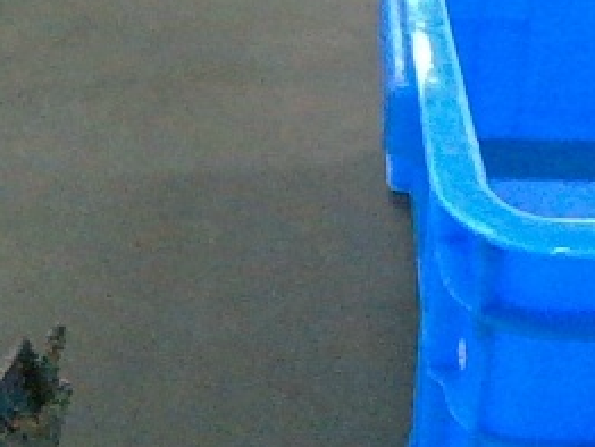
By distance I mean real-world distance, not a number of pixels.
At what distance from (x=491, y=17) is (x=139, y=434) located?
29.1 centimetres

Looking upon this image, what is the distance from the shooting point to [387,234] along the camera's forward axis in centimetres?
48.9

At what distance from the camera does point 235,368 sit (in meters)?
0.41

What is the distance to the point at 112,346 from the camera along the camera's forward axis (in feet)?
1.39

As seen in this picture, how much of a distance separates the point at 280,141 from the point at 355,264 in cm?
13.5

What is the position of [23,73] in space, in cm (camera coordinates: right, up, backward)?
(-19.6, 10.8, -67.0)

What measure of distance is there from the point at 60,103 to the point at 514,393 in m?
0.46

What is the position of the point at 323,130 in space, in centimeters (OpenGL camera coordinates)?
(1.7, 6.0, -58.5)

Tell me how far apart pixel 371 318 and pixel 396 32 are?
14.3 centimetres

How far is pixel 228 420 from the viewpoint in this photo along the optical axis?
1.256 ft

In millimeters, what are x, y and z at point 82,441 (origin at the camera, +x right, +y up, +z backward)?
(-85, -87, -378)

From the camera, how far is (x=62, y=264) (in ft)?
1.55

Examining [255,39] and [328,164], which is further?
[255,39]

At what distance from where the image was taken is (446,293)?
0.24m

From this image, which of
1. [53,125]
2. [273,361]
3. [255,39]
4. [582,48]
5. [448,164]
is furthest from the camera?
[255,39]

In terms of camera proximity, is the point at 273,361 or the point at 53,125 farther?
the point at 53,125

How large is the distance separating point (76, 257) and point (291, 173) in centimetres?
13.4

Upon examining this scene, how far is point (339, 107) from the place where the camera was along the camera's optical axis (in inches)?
24.18

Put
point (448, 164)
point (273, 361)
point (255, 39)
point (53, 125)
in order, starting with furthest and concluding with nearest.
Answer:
point (255, 39) > point (53, 125) > point (273, 361) > point (448, 164)

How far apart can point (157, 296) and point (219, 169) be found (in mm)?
121

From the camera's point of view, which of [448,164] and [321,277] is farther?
[321,277]

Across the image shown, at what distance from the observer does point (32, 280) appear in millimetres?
463

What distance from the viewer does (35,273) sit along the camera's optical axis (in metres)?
0.47
